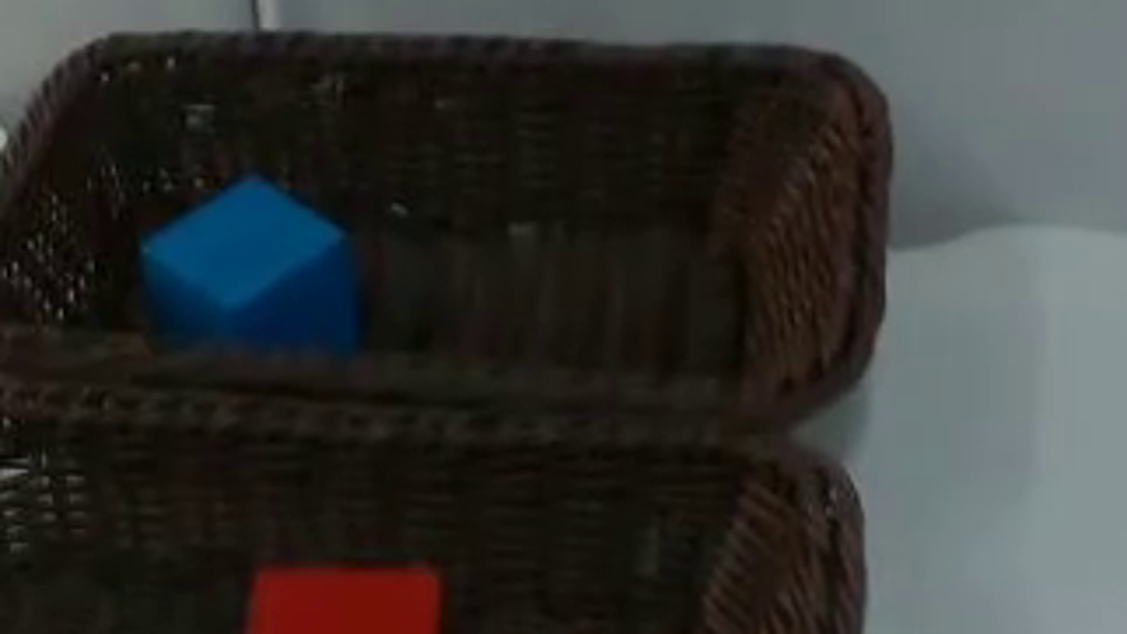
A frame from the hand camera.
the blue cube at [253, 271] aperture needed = 6.5 centimeters.
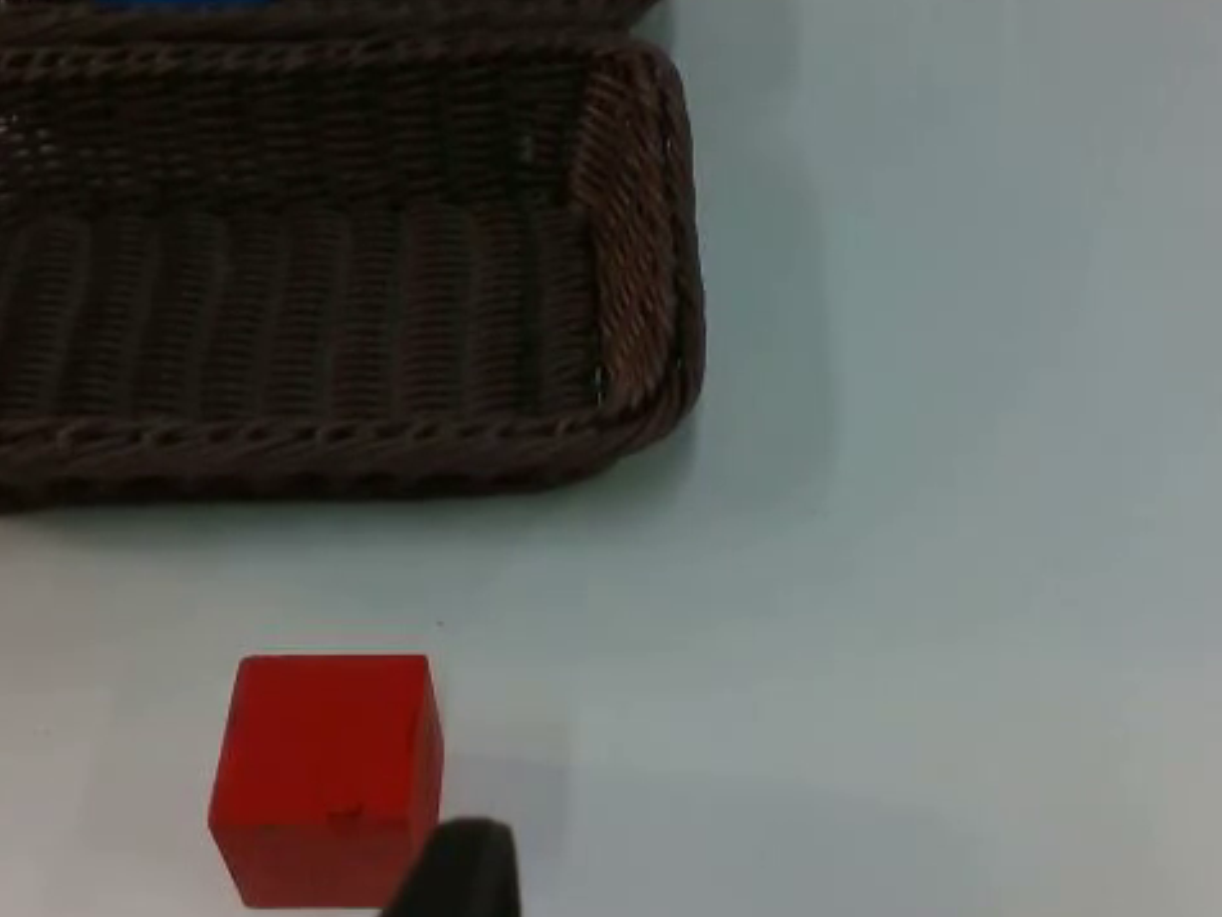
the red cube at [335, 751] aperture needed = 5.8 centimeters.
